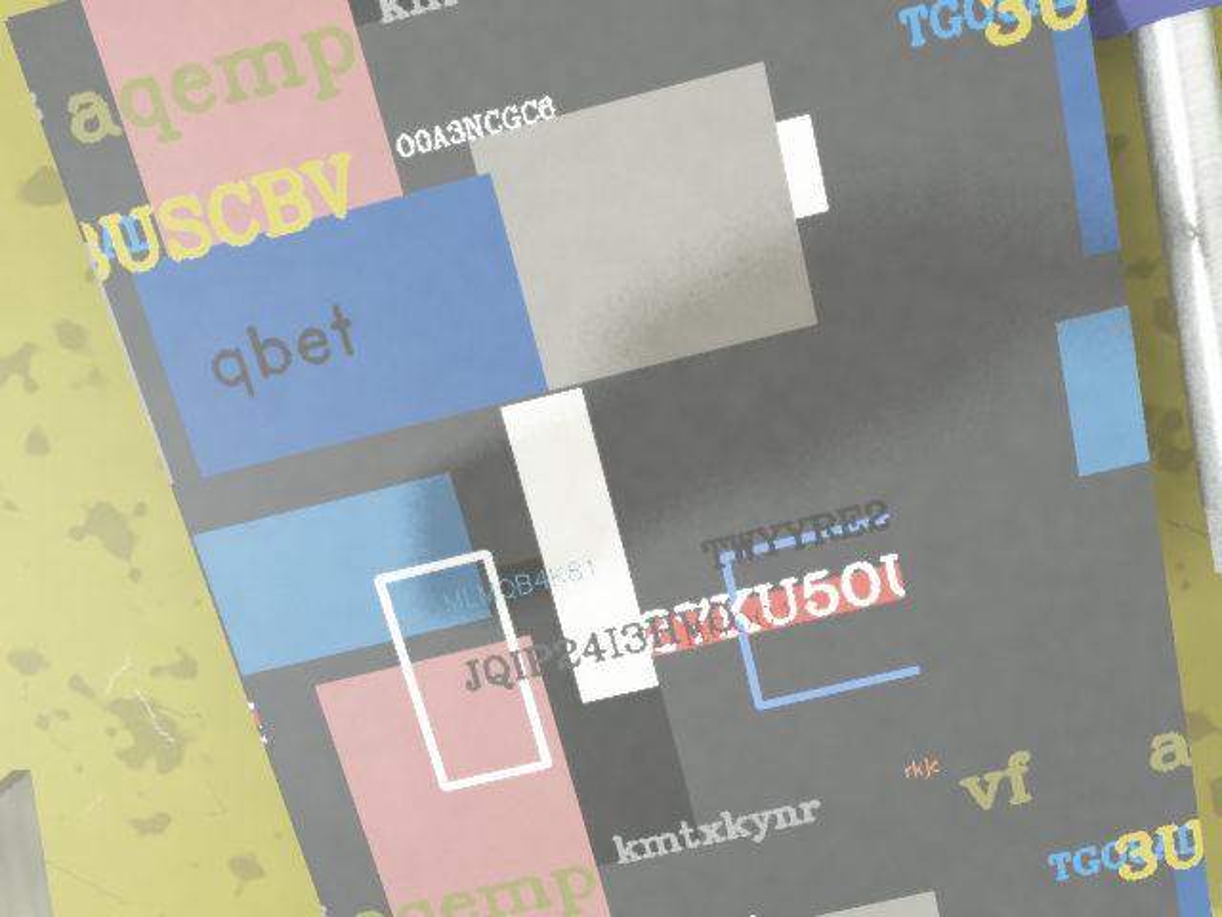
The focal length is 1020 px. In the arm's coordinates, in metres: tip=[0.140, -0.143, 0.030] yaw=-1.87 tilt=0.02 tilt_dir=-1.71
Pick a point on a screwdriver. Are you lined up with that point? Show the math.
Screwdriver: at (1184, 201)
Going straight down, the gripper lands at: (630, 664)
Error right in the picture ≈ 0.070 m
Error up in the picture ≈ 0.056 m
Picture right, in the arm's axes = (cos(yaw), sin(yaw)) = (cos(-1.87), sin(-1.87)) = (-0.295, -0.956)
Picture up, in the arm's axes = (-sin(yaw), cos(yaw)) = (0.956, -0.295)
Move = error right × picture right + error up × picture up = 0.070 × (-0.295, -0.956) + 0.056 × (0.956, -0.295) = (0.033, -0.083) m
New position = tip + move = (0.140, -0.143) + (0.033, -0.083) = (0.173, -0.226) m
Distance to move = √(0.033² + (-0.083)²) = 0.089 m
Lined up (within 0.02 m)? 0.089 ≥ 0.02, so no
